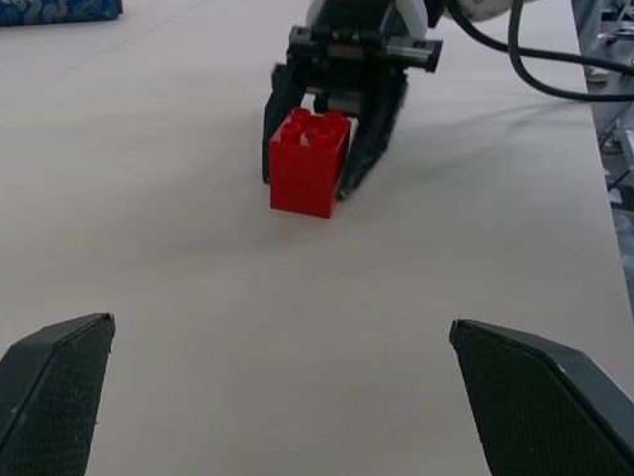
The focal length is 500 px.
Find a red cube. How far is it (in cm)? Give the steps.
Pixel: (308, 147)
Edge pixels: (296, 211), (314, 115)
Size in pixels = √((314 − 296)² + (211 − 115)²) = 98 px
True size ≈ 4.9 cm
Distance = focal length × true size ÷ size in pixels = 500 × 4.9 ÷ 98 = 25.0 cm
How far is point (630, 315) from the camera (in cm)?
18.9
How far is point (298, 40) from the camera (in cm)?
26.9
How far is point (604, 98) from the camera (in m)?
0.333
